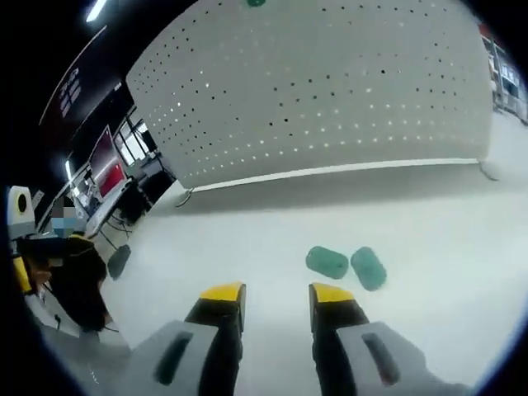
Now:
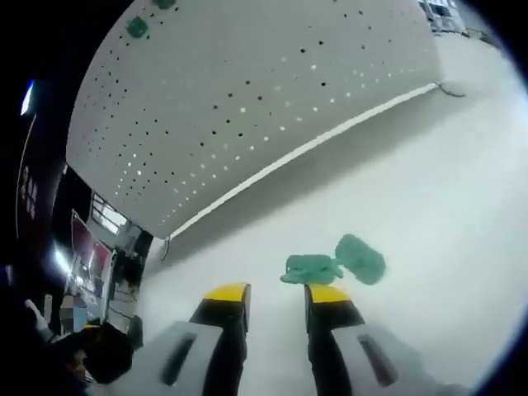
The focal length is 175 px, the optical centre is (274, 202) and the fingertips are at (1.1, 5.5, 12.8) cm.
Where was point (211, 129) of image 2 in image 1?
[267, 118]
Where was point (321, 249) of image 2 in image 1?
[339, 250]
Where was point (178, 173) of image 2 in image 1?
[224, 142]
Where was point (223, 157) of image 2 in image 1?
[268, 146]
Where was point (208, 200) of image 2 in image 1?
[241, 174]
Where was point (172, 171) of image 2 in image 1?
[220, 138]
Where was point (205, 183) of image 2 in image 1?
[244, 160]
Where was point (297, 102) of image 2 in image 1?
[345, 127]
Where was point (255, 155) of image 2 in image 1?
[295, 156]
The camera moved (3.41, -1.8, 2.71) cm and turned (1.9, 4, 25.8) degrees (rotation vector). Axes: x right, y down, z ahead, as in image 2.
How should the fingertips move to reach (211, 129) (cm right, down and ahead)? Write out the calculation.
Same point in image 1: (267, 118)
Lens distortion: too large to triangulate
Depth ~ 20.7 cm
Right of the camera ~ -8.4 cm
Down from the camera ~ -9.8 cm
Offset = (right, down, depth) - fingertips = (-8.4, -9.8, 20.7) - (1.1, 5.5, 12.8) = (-9.5, -15.3, 7.9) cm
Would the fingertips close on that exact spot? no
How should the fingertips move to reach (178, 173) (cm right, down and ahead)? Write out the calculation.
Same point in image 1: (224, 142)
Lens distortion: too large to triangulate
Depth ~ 25.0 cm
Right of the camera ~ -15.6 cm
Down from the camera ~ -4.7 cm
Offset = (right, down, depth) - fingertips = (-15.6, -4.7, 25.0) - (1.1, 5.5, 12.8) = (-16.7, -10.2, 12.2) cm
Would the fingertips close on that exact spot? no
